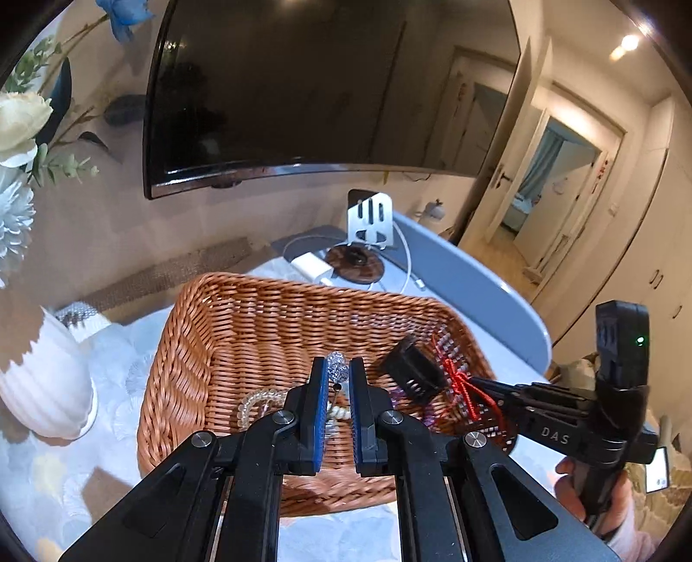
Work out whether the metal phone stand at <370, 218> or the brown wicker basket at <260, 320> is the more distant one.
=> I'd go with the metal phone stand.
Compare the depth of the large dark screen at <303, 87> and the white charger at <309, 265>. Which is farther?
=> Farther: the white charger
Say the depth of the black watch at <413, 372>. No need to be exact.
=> The black watch at <413, 372> sits about 22 centimeters away.
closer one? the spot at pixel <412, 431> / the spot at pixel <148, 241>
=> The spot at pixel <412, 431>.
